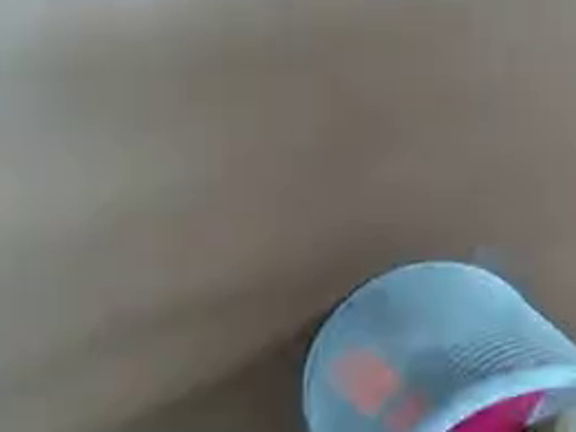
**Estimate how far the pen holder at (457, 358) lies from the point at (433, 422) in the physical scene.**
2.7 cm.

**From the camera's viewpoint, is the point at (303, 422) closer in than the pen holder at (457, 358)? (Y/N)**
N.

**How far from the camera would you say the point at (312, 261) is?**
25.7 cm.

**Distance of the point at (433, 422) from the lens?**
16.7 cm.

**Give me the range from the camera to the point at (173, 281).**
25.4 cm.

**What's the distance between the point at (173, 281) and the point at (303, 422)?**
6.0 cm.

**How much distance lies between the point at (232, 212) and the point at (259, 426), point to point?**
6.8 cm.

